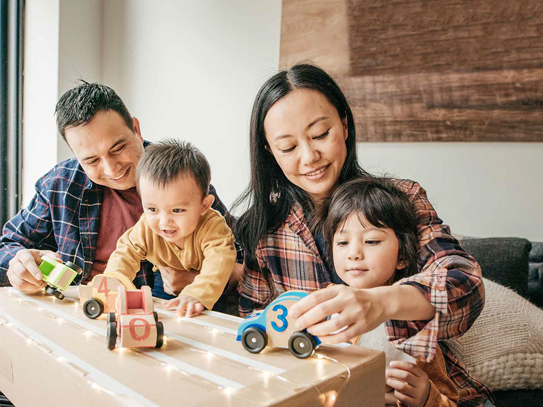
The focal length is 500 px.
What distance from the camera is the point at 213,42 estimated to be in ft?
8.55

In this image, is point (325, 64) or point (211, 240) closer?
point (211, 240)

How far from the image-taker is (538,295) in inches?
70.3

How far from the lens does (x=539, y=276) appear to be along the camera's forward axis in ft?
5.88

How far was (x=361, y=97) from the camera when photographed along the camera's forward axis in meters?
2.20

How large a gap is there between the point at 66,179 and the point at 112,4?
179 cm

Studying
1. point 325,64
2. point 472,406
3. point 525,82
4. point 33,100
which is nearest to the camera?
point 472,406

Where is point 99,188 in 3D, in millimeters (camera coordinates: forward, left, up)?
(1611, 561, 51)

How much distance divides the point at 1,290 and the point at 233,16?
1.84 metres

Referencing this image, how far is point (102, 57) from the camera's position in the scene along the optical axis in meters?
3.01

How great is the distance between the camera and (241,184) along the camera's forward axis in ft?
8.37

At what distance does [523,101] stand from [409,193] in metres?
1.06

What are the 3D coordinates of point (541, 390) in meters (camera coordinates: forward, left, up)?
(1.38, -0.71, -0.49)

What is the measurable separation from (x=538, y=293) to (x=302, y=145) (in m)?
1.16

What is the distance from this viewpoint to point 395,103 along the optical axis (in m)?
2.13

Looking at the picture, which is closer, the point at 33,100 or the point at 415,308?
the point at 415,308

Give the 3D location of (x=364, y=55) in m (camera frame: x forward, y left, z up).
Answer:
(2.18, -0.39, 0.63)

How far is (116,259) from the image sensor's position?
50.4 inches

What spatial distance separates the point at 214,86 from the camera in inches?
103

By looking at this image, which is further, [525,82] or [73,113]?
[525,82]

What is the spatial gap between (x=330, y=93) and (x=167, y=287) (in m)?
0.73

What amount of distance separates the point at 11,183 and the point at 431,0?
233 cm

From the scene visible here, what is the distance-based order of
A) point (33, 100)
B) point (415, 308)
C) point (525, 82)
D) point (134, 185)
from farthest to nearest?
point (33, 100) > point (525, 82) > point (134, 185) > point (415, 308)
